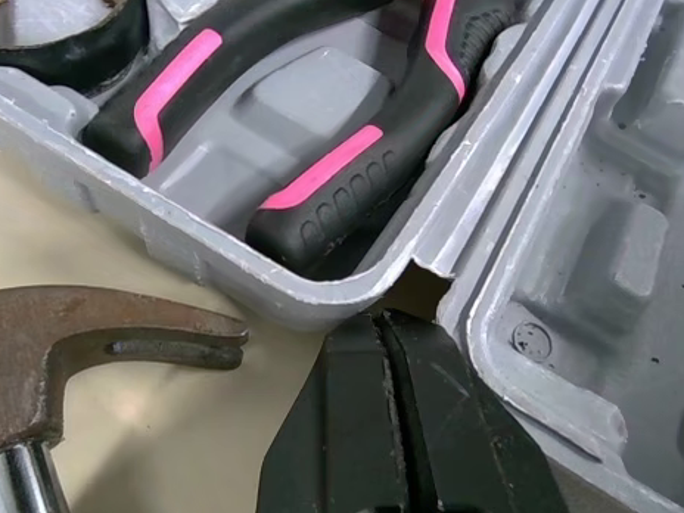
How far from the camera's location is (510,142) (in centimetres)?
11.2

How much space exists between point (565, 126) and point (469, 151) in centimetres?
2.5

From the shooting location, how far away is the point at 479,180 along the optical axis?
0.343 ft

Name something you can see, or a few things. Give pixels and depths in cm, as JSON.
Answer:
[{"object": "black tape roll", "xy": [28, 58], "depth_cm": 10.7}]

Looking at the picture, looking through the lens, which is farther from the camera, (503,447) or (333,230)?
(333,230)

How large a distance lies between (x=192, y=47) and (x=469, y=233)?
63mm

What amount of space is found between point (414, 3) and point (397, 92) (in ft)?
0.145

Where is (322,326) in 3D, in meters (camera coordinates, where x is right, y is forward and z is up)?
(-0.003, 0.094, -0.011)

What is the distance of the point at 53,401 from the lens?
0.265 feet

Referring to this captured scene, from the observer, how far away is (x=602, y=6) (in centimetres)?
14.8

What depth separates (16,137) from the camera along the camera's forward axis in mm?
100

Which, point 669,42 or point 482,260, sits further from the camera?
point 669,42

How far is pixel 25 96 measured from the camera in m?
0.103

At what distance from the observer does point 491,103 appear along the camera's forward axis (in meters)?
0.116

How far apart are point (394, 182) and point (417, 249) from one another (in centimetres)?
1.7

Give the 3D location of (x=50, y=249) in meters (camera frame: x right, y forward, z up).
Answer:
(-0.056, 0.111, 0.001)

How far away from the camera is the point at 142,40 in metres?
0.122

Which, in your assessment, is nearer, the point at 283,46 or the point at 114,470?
the point at 114,470
